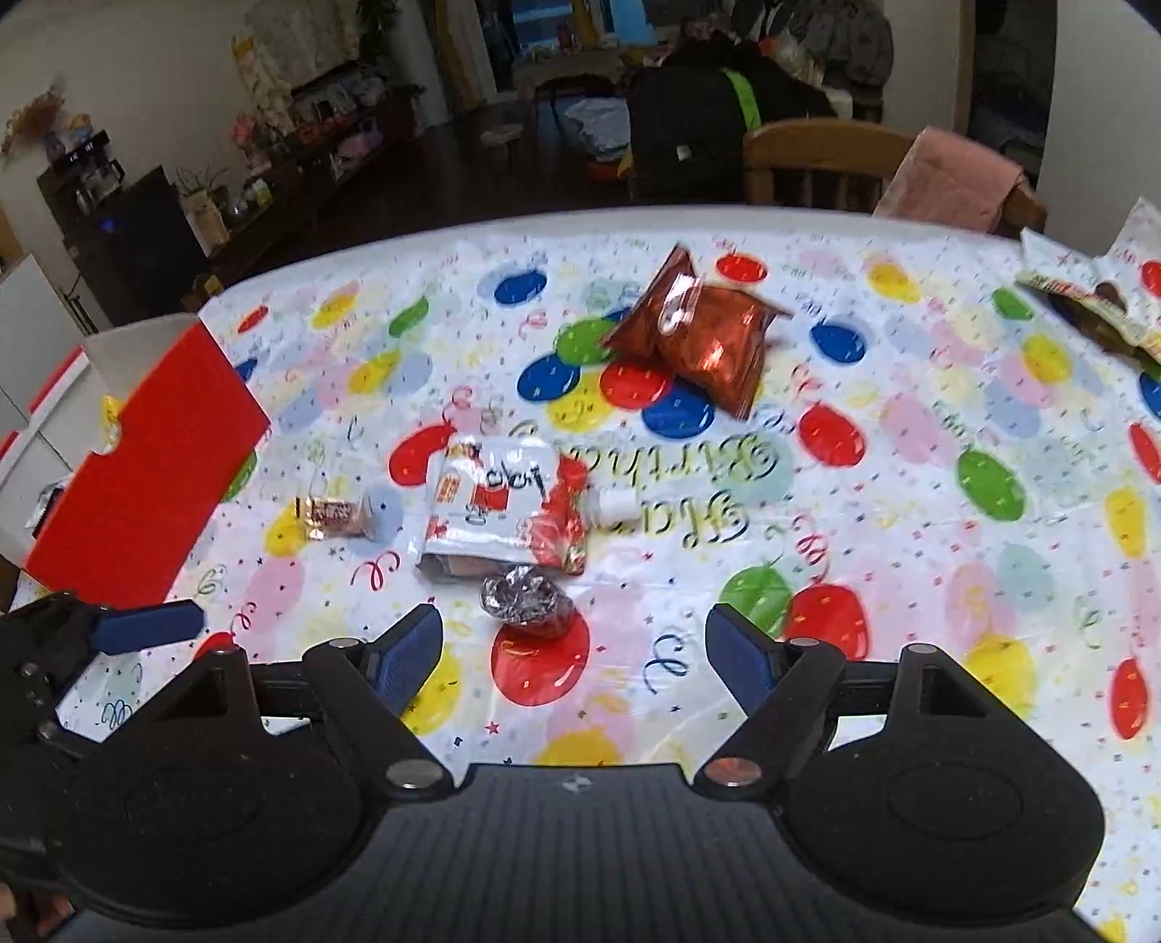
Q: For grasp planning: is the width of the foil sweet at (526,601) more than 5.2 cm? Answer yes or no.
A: No
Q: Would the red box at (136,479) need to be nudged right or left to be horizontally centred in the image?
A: right
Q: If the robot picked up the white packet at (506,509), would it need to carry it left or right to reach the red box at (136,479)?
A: left
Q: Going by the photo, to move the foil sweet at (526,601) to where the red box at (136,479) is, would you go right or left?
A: left
